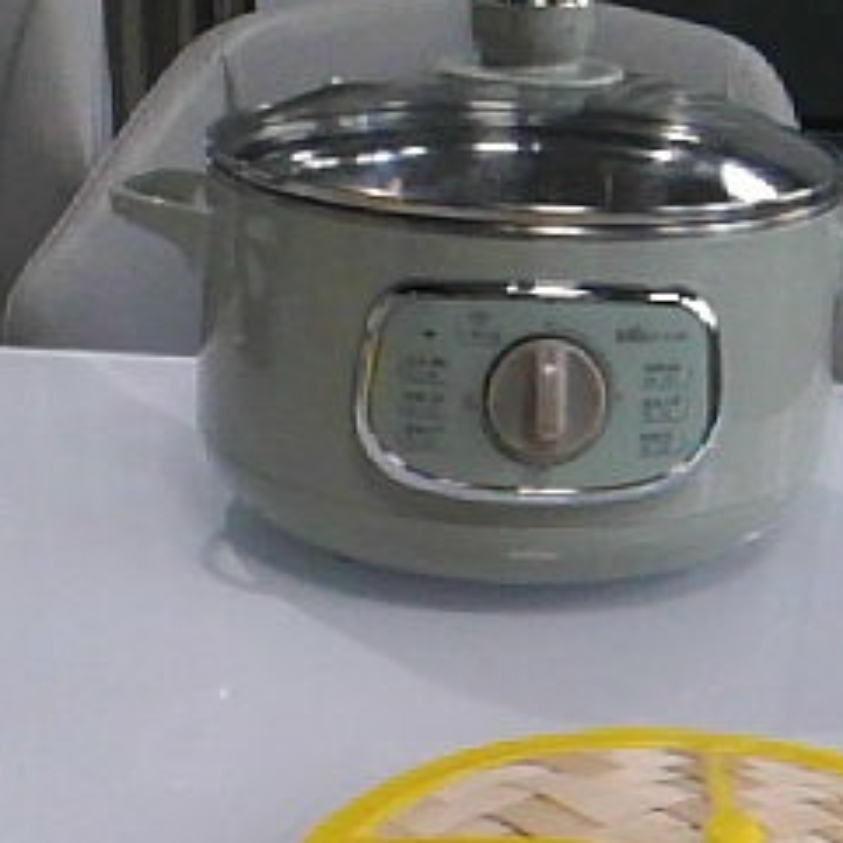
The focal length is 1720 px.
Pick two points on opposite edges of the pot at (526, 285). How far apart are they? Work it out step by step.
True span ≈ 25.2 cm
Edges: (214, 127), (798, 486)
Span in the image = √((798 − 214)² + (486 − 127)²) = 686 px
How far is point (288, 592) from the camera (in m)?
0.622
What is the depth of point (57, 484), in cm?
71.0
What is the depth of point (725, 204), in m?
0.563
